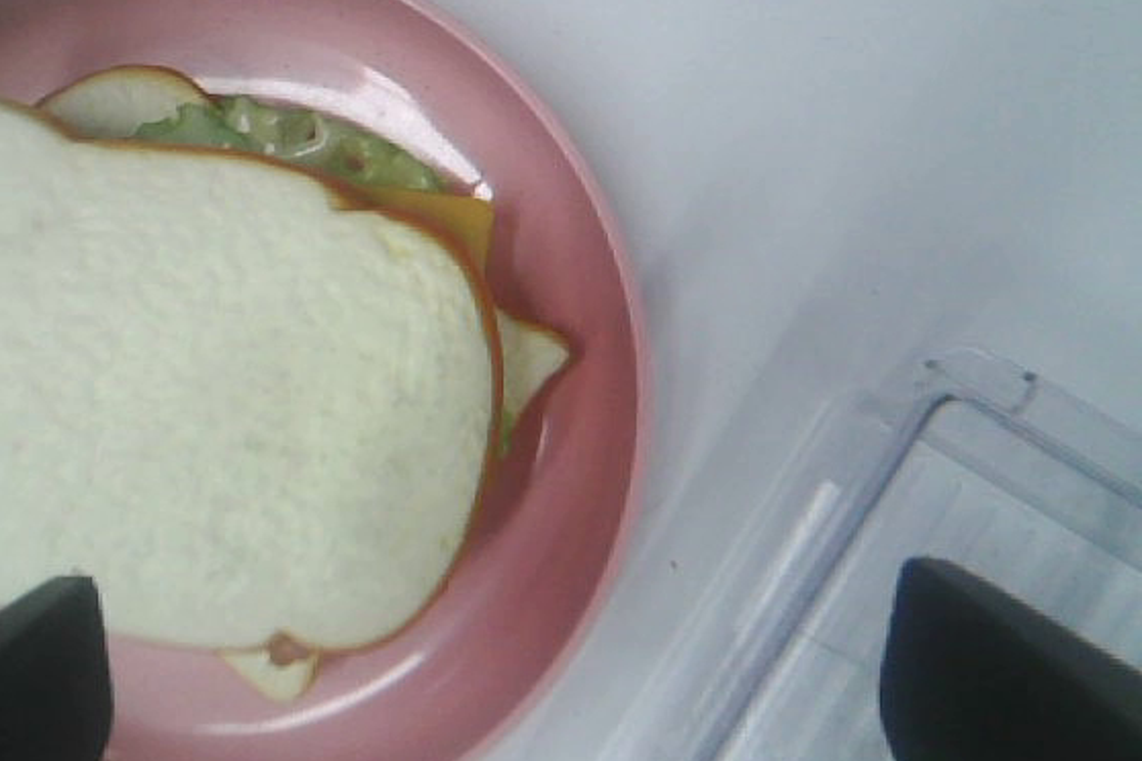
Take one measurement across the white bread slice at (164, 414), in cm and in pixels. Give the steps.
Physical size ~ 10.0 cm
Edge pixels: (131, 633), (205, 152)
Size in the image = sqrt((205 - 131)**2 + (633 - 152)**2) = 487 px
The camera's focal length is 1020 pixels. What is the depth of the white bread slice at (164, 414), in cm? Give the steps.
Distance = focal length * physical size / size in the image = 1020 * 10.0 / 487 = 20.9 cm
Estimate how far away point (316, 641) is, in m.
0.221
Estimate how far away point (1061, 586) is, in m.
0.261
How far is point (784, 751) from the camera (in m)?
0.263
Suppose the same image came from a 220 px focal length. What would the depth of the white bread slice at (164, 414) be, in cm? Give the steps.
Distance = focal length * physical size / size in the image = 220 * 10.0 / 487 = 4.5 cm
